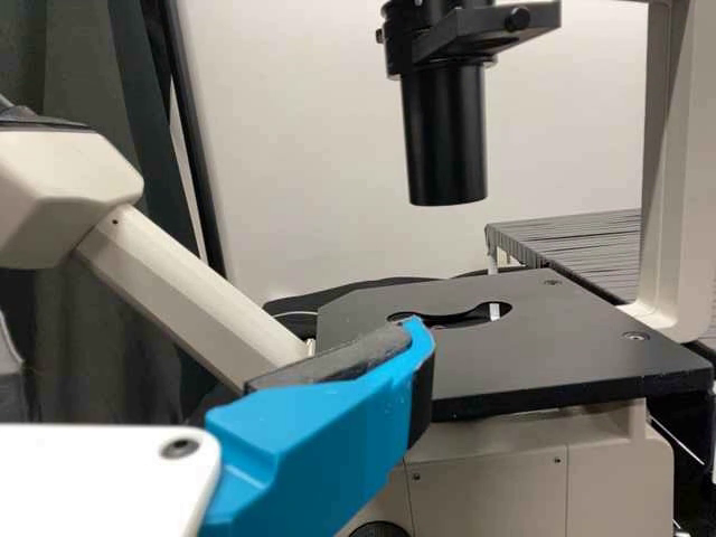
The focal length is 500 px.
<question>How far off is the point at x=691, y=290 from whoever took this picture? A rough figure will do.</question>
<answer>About 0.32 metres.</answer>
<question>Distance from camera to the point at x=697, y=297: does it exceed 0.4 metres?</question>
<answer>No</answer>
